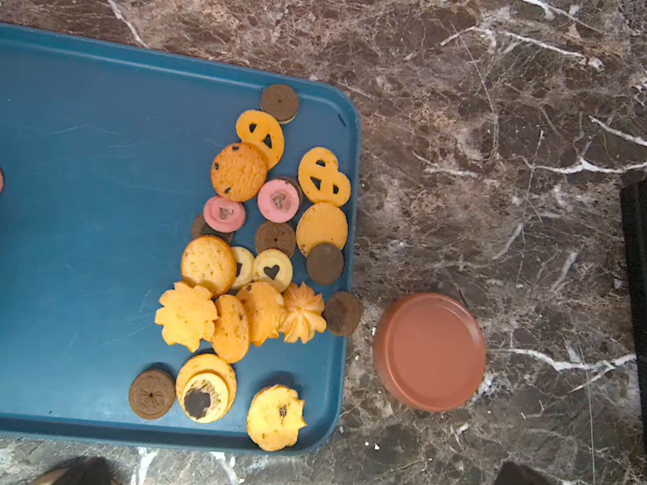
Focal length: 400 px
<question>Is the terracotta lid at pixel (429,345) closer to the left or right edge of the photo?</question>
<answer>Right.</answer>
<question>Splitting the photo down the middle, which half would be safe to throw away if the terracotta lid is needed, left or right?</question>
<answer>Left.</answer>
